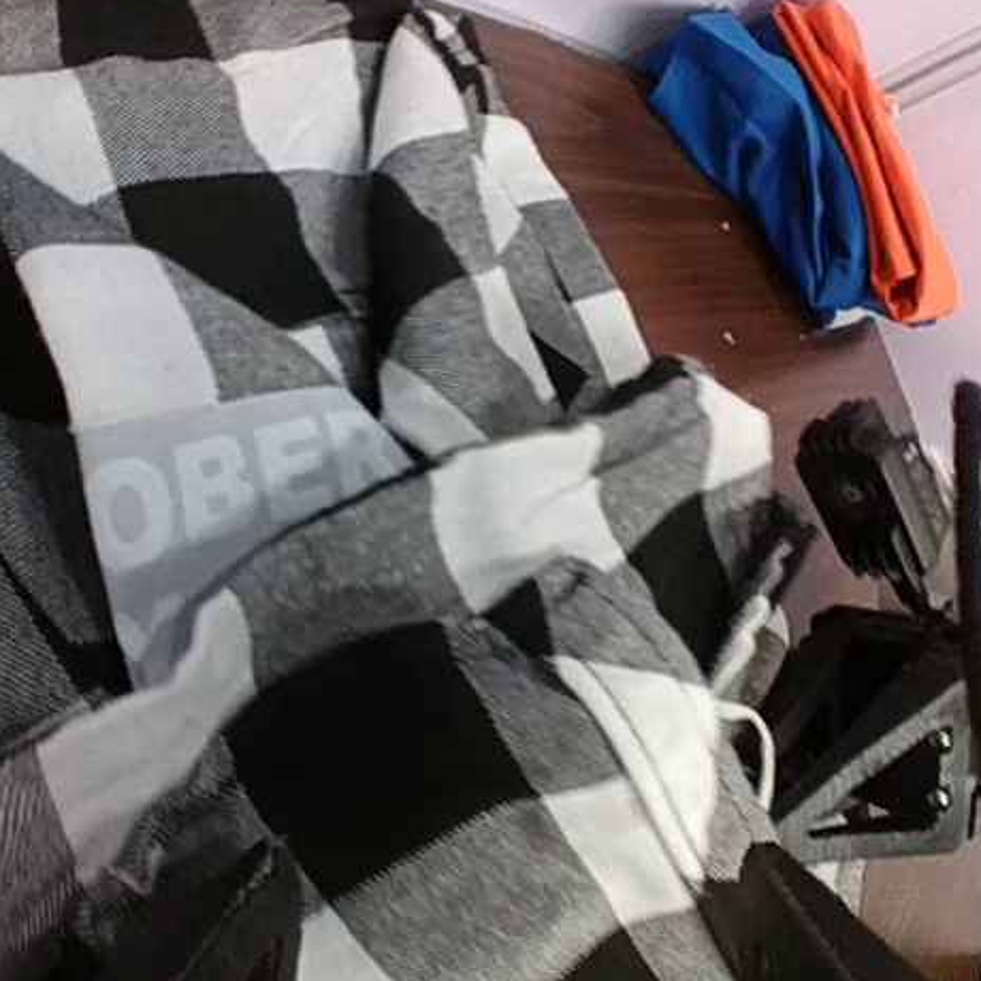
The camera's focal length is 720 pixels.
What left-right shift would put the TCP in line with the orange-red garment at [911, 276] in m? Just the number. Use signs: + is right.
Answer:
0.218
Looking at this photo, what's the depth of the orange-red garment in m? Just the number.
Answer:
0.341
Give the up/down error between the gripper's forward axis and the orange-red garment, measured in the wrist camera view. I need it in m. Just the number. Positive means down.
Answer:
-0.065
